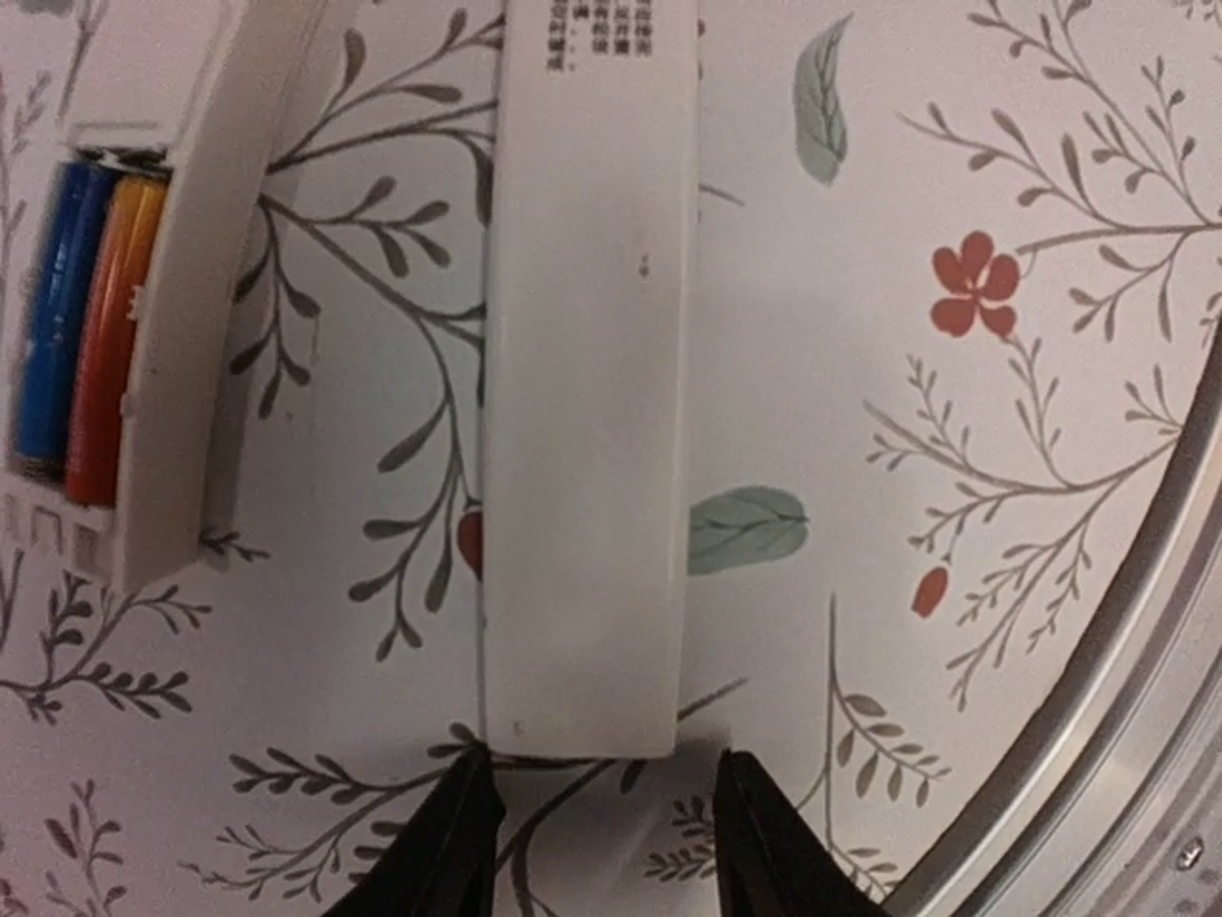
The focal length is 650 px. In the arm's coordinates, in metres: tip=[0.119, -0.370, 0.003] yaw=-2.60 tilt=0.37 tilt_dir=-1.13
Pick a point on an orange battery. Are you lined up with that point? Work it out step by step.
Orange battery: pixel (138, 201)
Going straight down, the gripper lands at: (607, 777)
Gap right in the image ≈ -0.061 m
Gap up in the image ≈ 0.085 m
Image right, in the arm's axes = (cos(yaw), sin(yaw)) = (cos(-2.60), sin(-2.60)) = (-0.857, -0.516)
Image up, in the arm's axes = (-sin(yaw), cos(yaw)) = (0.516, -0.857)
Move = gap right * image right + gap up * image up = -0.061 * (-0.857, -0.516) + 0.085 * (0.516, -0.857) = (0.096, -0.041) m
Goal = tip + move = (0.119, -0.370) + (0.096, -0.041) = (0.215, -0.411) m
Length of the move = sqrt(0.096^2 + (-0.041)^2) = 0.104 m
Lined up (within 0.02 m)? 0.104 >= 0.02, so no
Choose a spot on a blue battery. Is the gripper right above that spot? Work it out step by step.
Blue battery: pixel (86, 186)
Going straight down, the gripper lands at: (607, 777)
Gap right in the image ≈ -0.072 m
Gap up in the image ≈ 0.090 m
Image right, in the arm's axes = (cos(yaw), sin(yaw)) = (cos(-2.60), sin(-2.60)) = (-0.857, -0.516)
Image up, in the arm's axes = (-sin(yaw), cos(yaw)) = (0.516, -0.857)
Move = gap right * image right + gap up * image up = -0.072 * (-0.857, -0.516) + 0.090 * (0.516, -0.857) = (0.108, -0.040) m
Goal = tip + move = (0.119, -0.370) + (0.108, -0.040) = (0.227, -0.410) m
Length of the move = sqrt(0.108^2 + (-0.040)^2) = 0.115 m
Lined up (within 0.02 m)? 0.115 >= 0.02, so no
